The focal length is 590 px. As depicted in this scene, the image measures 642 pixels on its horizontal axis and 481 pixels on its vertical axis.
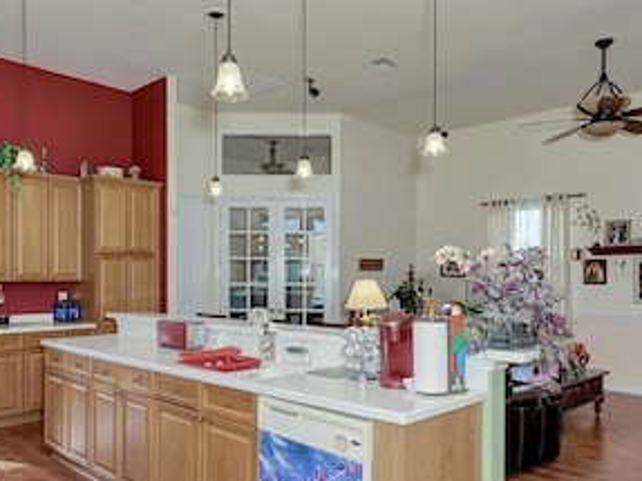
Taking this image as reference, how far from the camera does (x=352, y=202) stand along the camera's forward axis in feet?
25.4

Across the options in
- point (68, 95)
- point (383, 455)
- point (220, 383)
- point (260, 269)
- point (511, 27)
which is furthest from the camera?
point (260, 269)

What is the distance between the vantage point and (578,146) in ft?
24.2

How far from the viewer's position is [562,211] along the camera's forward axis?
7400 mm

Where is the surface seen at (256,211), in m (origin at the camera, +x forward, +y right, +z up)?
(7.44, -0.84, 0.35)

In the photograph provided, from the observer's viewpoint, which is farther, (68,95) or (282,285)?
(282,285)

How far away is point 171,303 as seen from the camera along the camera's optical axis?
6063 millimetres

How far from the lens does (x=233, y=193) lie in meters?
7.37

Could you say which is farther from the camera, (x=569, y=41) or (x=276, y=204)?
(x=276, y=204)

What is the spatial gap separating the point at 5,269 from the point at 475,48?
4717 millimetres

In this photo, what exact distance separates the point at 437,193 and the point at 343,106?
2169 mm

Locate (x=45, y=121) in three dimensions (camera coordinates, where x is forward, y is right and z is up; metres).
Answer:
(5.89, -2.80, 1.19)

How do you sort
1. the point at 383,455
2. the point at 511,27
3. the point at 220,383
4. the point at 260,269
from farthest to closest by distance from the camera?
the point at 260,269, the point at 511,27, the point at 220,383, the point at 383,455

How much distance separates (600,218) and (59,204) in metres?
6.04

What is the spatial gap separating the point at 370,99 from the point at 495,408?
16.8 feet

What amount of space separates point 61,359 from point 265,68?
3.42 meters

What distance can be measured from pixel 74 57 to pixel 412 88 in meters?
3.53

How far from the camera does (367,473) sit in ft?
7.14

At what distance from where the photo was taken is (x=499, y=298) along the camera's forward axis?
2.67 meters

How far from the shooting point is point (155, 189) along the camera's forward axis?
6.06 metres

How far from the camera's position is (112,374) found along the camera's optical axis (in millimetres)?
3496

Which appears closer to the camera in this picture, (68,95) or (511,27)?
(511,27)

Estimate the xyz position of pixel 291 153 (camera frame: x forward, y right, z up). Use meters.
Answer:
(7.68, -0.40, 1.11)
